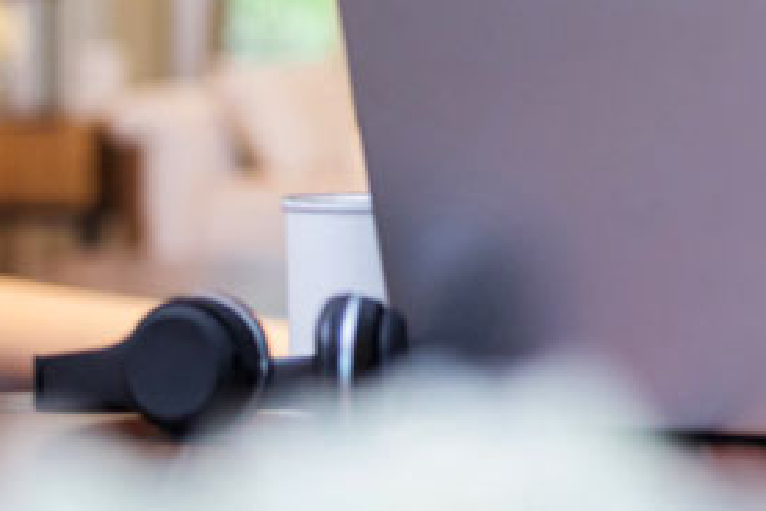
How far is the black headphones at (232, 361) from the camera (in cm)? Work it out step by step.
Edges: (37, 407), (384, 302)
Physical size ≈ 18.7 cm
Size in the image = √((384 - 37)² + (407 - 302)²) = 363 px
Focal length ≈ 6510 px
Depth = focal length · physical size / size in the image = 6510 · 18.7 / 363 = 335.4 cm
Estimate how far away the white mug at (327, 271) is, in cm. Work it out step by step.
Edges: (303, 195), (309, 355)
Physical size ≈ 8.5 cm
Size in the image = √((309 - 303)² + (355 - 195)²) = 160 px
Depth = focal length · physical size / size in the image = 6510 · 8.5 / 160 = 345.8 cm
